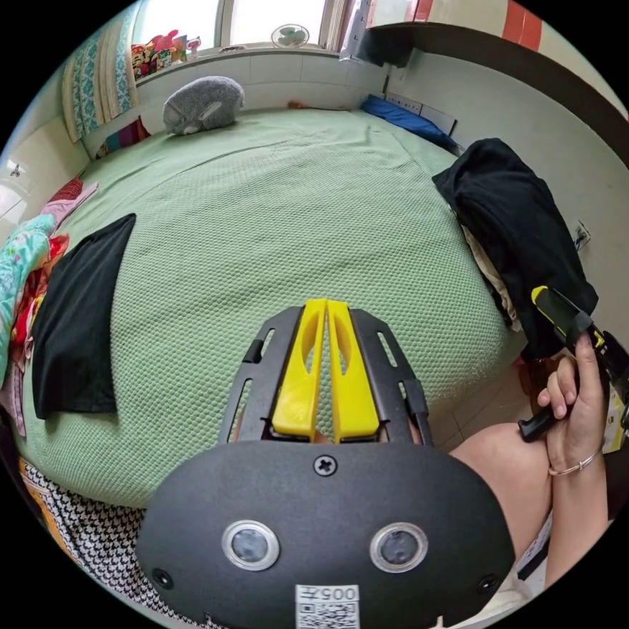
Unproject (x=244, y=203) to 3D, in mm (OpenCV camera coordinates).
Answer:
(-144, -221, 357)

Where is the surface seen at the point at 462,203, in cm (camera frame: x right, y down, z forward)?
(27.0, -20.7, 27.6)

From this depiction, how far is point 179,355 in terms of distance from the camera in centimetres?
22.9

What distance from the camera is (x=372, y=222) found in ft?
1.121

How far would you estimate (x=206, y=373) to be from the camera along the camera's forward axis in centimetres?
22.2

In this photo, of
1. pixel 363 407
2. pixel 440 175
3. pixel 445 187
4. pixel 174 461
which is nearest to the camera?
pixel 363 407

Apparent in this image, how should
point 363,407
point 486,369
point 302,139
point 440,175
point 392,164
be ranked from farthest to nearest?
1. point 302,139
2. point 392,164
3. point 440,175
4. point 486,369
5. point 363,407

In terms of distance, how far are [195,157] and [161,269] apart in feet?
1.640

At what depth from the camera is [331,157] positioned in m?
0.466

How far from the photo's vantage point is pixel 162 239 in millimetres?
306

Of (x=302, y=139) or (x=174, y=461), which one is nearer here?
(x=174, y=461)

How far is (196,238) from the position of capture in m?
0.311

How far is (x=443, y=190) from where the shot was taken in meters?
0.343

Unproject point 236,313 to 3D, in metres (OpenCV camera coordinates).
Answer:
(-0.106, -0.002, 0.261)

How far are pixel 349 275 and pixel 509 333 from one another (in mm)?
330

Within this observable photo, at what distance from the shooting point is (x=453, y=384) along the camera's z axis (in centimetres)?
23.8

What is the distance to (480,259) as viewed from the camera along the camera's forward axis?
30.0 cm

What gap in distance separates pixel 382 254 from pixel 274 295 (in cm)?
18.5

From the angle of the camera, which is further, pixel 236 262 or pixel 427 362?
pixel 236 262

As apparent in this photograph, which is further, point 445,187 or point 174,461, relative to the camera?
point 445,187

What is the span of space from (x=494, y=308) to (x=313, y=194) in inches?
16.52

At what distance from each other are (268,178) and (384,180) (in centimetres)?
28.2

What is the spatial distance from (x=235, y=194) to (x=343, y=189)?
23.1cm
